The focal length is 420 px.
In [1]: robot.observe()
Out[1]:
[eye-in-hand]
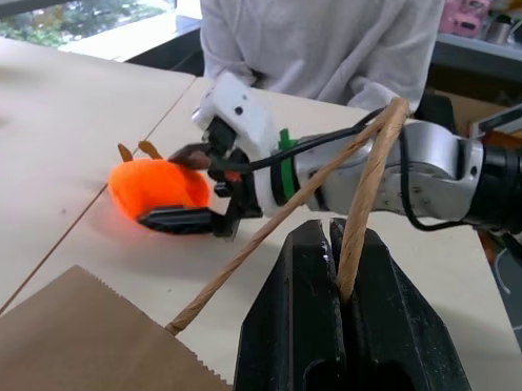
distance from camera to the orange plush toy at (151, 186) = 0.356 meters
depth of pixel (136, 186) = 0.350 meters
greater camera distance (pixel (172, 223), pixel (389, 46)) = Pixel (389, 46)
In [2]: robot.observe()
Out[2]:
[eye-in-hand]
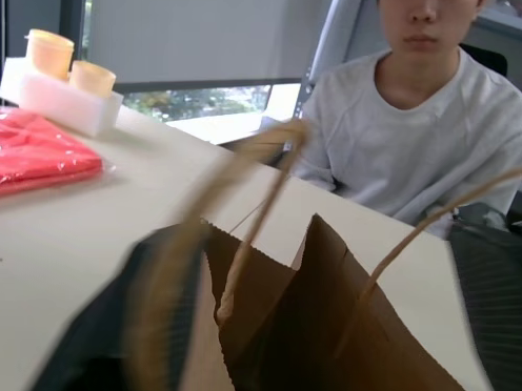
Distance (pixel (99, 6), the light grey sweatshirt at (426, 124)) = 0.716 meters
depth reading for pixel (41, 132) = 0.518 meters
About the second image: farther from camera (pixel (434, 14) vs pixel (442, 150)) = Pixel (442, 150)
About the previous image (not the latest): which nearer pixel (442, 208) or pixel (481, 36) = Pixel (442, 208)
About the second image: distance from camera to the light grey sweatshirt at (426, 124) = 0.765 meters
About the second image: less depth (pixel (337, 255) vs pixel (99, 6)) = Pixel (337, 255)
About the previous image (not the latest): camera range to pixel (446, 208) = 0.275 meters
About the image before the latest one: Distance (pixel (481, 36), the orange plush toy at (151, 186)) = 1.346 meters
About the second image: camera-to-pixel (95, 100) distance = 0.569 meters
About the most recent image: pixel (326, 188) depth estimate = 0.926 meters
